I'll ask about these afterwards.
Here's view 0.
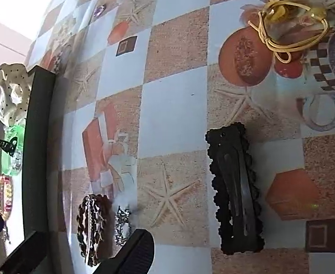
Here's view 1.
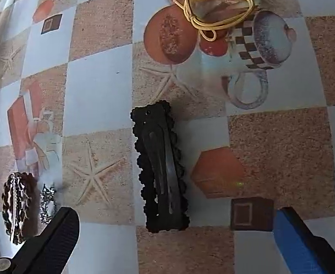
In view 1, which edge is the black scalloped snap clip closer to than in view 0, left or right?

left

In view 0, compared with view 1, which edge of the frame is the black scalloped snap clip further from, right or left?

left

